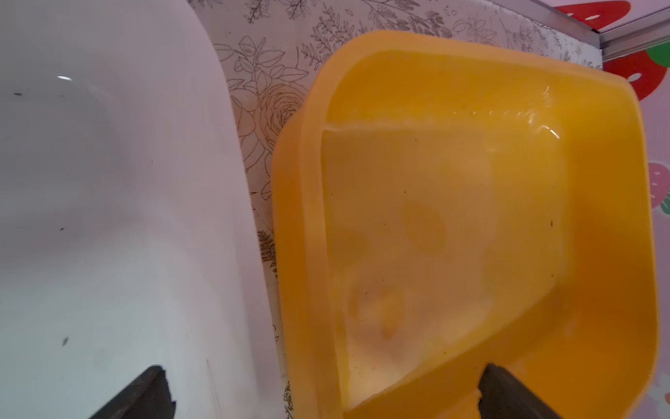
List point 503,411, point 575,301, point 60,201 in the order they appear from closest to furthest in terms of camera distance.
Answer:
point 503,411
point 60,201
point 575,301

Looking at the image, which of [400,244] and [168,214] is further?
[400,244]

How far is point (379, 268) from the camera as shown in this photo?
20.7cm

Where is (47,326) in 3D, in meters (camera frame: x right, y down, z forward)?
(-0.109, 0.041, 0.124)

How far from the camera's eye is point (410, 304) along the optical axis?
22.2 centimetres

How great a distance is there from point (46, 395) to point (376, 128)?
193 millimetres

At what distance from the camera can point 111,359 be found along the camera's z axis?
0.135 meters

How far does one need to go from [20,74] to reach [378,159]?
6.72 inches

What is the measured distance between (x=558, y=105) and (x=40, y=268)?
37.0 cm

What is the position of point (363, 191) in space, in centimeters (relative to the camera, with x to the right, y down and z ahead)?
(1.7, -1.1, 20.0)

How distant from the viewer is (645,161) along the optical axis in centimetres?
28.3

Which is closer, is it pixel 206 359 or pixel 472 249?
pixel 206 359

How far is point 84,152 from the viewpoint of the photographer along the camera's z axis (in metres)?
0.128

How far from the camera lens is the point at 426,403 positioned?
23.1 centimetres

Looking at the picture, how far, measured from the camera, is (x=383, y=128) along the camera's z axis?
20.8cm

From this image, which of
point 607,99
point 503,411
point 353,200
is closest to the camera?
point 503,411

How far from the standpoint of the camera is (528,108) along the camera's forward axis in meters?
0.280

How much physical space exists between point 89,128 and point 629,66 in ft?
2.133

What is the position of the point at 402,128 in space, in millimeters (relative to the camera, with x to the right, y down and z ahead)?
(46, -51, 217)

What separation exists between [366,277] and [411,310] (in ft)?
0.146

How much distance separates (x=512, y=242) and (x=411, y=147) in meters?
0.136

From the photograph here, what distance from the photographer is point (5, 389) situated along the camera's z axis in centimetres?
11.9
